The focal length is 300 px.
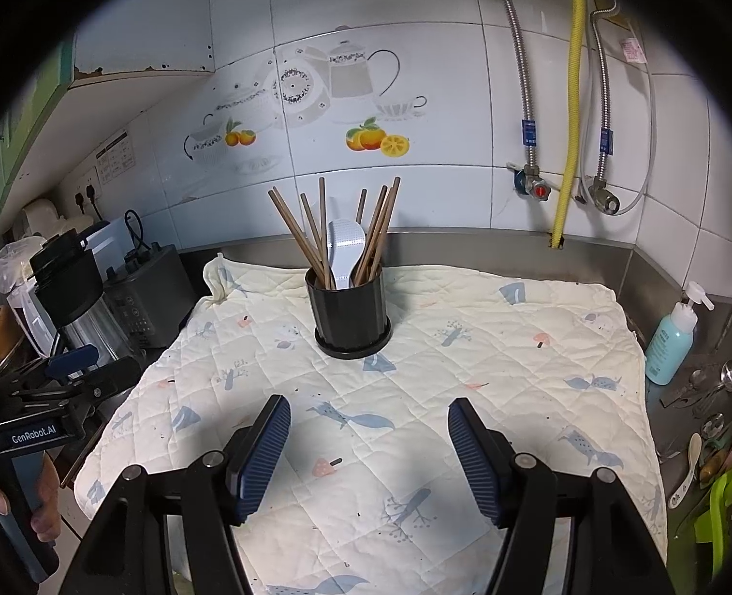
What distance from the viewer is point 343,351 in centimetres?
39.8

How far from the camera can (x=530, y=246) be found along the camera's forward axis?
443 millimetres

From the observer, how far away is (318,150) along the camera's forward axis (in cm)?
44.4

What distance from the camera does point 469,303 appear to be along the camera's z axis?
466mm

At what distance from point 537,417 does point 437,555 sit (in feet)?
0.623

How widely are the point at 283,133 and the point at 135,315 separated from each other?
1.371ft

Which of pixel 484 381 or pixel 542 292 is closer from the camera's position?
pixel 484 381

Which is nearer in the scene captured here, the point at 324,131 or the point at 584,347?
the point at 584,347

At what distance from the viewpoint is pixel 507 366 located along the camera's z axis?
0.352m

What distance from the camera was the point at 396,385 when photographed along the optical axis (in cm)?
35.3

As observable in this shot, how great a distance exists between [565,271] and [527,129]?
0.261m

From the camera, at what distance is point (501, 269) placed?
47.5 cm

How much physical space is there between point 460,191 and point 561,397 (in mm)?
341

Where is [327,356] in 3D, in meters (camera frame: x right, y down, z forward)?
(-0.055, 0.083, 0.412)

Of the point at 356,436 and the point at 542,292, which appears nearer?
the point at 356,436

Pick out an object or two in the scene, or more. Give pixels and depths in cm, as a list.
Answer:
- black ribbed cylindrical utensil holder (349, 316): 36.9 cm
- cream quilted printed cloth (463, 354): 38.3 cm

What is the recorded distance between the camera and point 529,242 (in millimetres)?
440

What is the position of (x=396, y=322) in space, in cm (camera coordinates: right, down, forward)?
(4.7, 3.8, 45.7)
